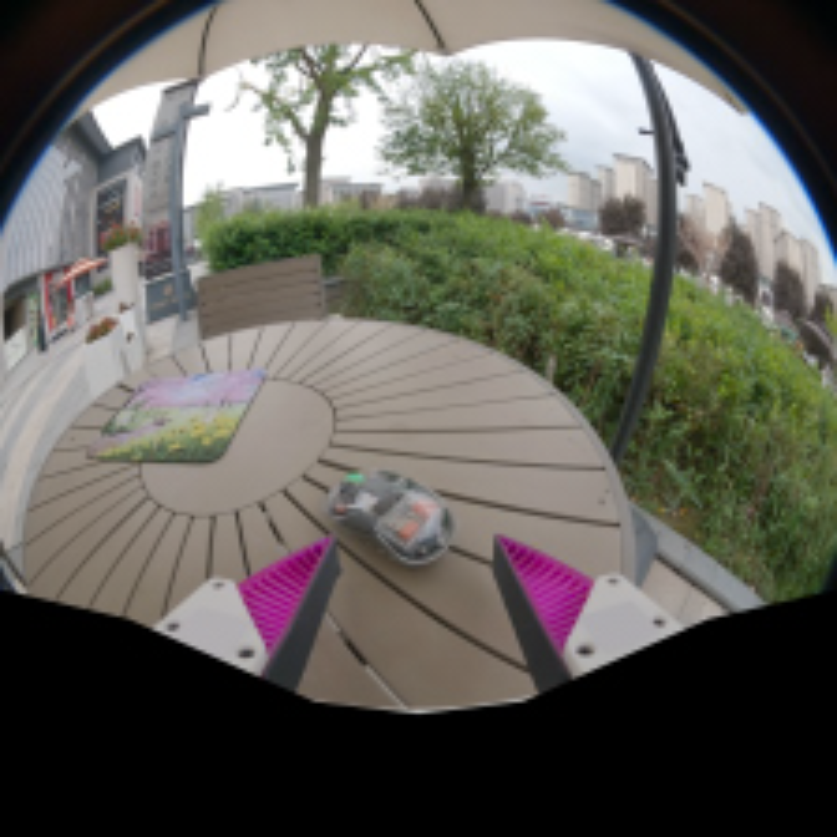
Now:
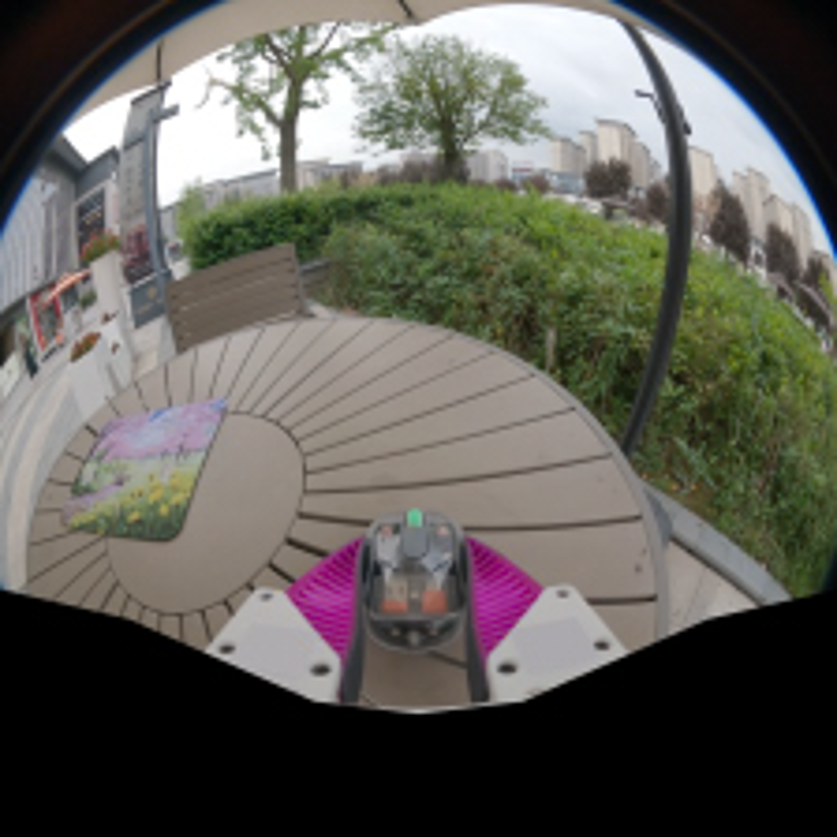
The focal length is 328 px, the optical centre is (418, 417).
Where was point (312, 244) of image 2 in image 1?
[330, 262]
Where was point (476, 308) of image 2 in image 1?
[483, 333]
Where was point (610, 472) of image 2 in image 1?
[582, 438]
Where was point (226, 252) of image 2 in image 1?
[245, 259]
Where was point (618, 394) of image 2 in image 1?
[612, 420]
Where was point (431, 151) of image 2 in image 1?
[450, 178]
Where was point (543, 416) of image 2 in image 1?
[530, 398]
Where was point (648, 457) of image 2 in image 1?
[637, 480]
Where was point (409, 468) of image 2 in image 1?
[421, 421]
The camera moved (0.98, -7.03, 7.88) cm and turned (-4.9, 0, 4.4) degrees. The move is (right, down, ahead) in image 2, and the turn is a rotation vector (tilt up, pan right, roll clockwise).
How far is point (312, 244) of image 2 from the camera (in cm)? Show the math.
In image 1: (330, 262)
Lens distortion: too large to triangulate
Estimated depth ≈ 318.7 cm
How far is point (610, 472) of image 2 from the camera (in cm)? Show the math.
In image 1: (582, 438)
Lens distortion: too large to triangulate
Estimated depth ≈ 26.2 cm
